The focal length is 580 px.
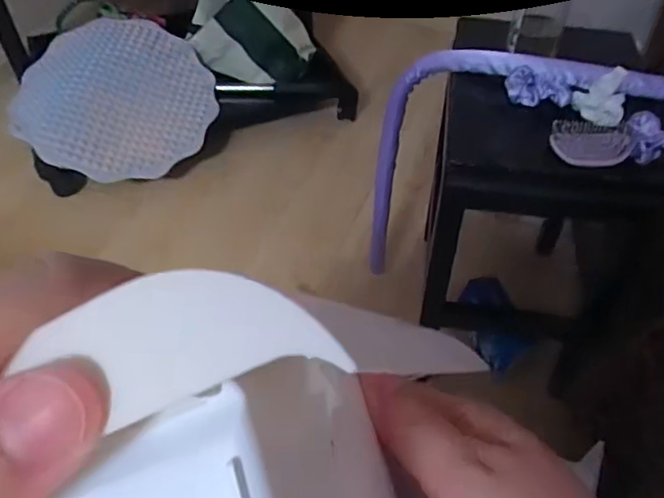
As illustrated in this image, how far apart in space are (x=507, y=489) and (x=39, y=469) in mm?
122

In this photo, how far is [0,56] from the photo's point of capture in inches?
53.56

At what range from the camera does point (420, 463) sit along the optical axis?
0.175 meters

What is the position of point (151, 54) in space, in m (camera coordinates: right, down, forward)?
(-0.419, -0.451, 1.374)

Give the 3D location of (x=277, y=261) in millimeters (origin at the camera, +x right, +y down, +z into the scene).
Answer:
(-108, 25, 1170)

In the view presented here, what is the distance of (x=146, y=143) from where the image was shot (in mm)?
1280

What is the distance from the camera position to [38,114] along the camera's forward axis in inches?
47.85

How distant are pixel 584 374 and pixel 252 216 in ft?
2.424

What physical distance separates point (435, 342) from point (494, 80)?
610 mm

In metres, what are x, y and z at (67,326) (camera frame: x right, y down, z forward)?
(-0.048, 0.014, 0.109)

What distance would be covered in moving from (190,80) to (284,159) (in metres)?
0.281

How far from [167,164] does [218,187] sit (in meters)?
0.116

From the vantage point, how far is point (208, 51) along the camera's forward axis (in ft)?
4.657

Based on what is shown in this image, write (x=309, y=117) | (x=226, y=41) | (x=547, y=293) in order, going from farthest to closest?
1. (x=309, y=117)
2. (x=226, y=41)
3. (x=547, y=293)

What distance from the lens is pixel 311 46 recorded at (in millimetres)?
1433

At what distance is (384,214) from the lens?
3.257 feet

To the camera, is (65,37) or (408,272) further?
(65,37)

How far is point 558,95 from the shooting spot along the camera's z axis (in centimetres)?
69.4

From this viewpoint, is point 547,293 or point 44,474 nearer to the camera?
point 44,474

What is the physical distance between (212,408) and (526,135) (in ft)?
2.333

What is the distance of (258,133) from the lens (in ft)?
4.832

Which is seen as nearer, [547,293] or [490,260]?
[547,293]

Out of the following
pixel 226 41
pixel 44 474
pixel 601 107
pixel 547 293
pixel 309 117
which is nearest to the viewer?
pixel 44 474
